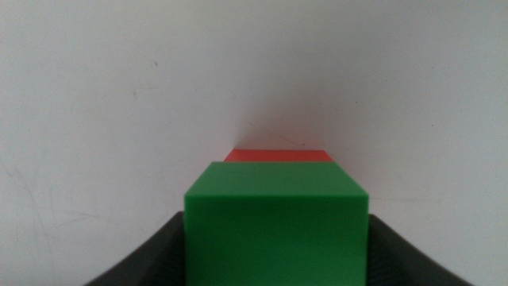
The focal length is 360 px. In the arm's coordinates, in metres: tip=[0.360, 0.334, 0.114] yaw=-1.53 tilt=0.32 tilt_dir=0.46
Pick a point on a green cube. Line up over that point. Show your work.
Green cube: pixel (275, 215)
Where the gripper would land: (274, 238)
Gap right in the image ≈ 0.001 m
Gap up in the image ≈ 0.010 m
Image right, in the arm's axes = (cos(yaw), sin(yaw)) = (cos(-1.53), sin(-1.53)) = (0.041, -0.999)
Image up, in the arm's axes = (-sin(yaw), cos(yaw)) = (0.999, 0.041)
Move = gap right · image right + gap up · image up = 0.001 · (0.041, -0.999) + 0.010 · (0.999, 0.041) = (0.010, -0.001) m
New position = tip + move = (0.360, 0.334) + (0.010, -0.001) = (0.370, 0.333) m
Distance to move = √(0.010² + (-0.001)²) = 0.010 m
Lined up before moving (within 0.02 m)? 0.010 < 0.02, so yes
